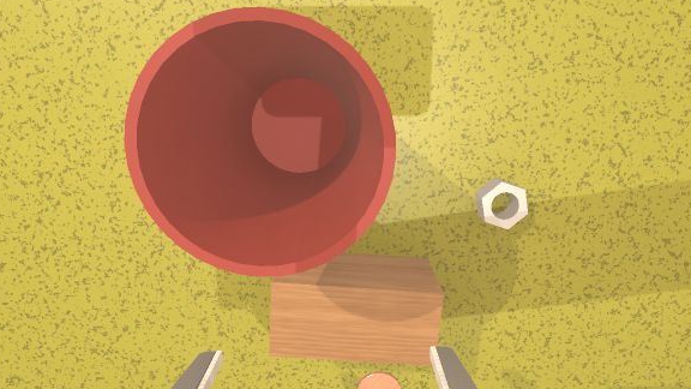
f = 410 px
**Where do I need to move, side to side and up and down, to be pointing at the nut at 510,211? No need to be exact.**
For the TCP to aim directly at the nut at 510,211, the required in-plane correction is 3 inches to the right and 1 inch up.

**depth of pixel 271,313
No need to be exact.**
The camera sees pixel 271,313 at a depth of 6 inches.

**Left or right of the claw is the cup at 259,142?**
Measured against the claw, the cup at 259,142 lies left.

